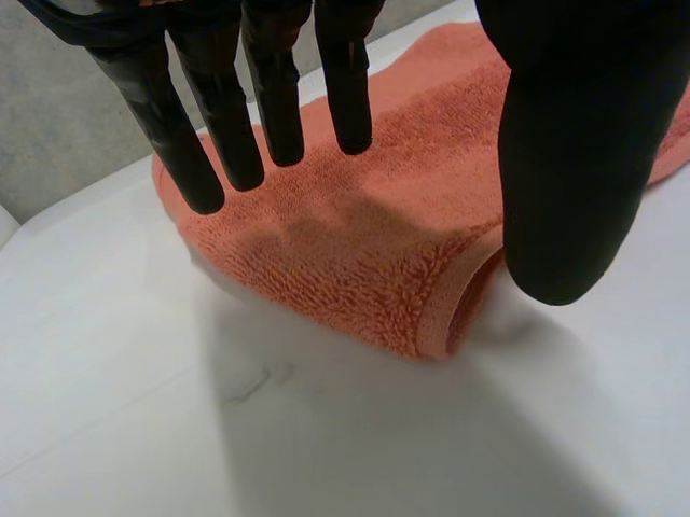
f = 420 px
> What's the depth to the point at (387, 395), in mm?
128 millimetres
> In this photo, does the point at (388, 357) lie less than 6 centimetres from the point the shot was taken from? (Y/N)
N
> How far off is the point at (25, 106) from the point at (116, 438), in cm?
59 centimetres
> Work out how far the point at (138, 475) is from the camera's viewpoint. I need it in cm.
14 centimetres
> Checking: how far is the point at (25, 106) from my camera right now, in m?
0.55 metres
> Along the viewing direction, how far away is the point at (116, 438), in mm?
154 millimetres
